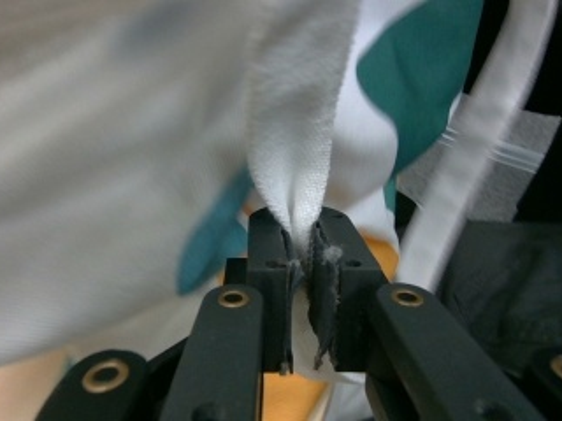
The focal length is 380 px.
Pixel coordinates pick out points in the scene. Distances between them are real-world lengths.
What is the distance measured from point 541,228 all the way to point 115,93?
33.6 cm

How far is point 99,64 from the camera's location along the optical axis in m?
0.142

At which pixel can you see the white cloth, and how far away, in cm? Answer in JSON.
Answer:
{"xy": [292, 132], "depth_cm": 9.7}

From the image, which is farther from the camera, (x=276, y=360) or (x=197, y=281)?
(x=197, y=281)

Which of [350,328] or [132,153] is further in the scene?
[132,153]

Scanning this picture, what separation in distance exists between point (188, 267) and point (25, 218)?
70 millimetres

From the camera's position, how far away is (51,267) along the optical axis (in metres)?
0.157

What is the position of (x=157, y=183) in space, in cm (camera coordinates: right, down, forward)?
(-5.4, -1.2, 16.3)

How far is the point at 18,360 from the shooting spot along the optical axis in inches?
5.49

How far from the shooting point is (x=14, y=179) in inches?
5.63

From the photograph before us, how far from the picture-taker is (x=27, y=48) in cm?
13.1

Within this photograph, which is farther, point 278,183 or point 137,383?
point 278,183

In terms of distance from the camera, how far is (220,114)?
16.1 cm

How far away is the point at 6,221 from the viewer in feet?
0.489

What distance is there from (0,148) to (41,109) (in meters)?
0.021

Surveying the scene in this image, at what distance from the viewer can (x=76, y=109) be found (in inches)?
5.66

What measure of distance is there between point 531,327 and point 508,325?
0.046 feet

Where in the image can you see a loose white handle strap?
(489, 113)

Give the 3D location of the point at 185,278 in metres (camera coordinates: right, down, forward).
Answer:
(-0.042, 0.030, 0.166)
